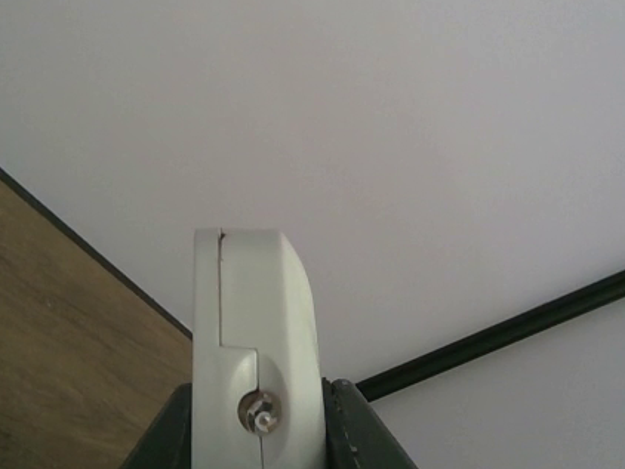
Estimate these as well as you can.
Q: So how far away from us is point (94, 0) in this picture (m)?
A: That's 0.471 meters.
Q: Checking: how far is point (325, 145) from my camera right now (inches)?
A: Close to 25.3 inches.
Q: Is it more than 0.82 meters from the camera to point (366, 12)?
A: No.
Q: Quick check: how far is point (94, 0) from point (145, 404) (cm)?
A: Close to 39.6 centimeters.
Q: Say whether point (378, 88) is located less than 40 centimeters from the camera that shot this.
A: No.
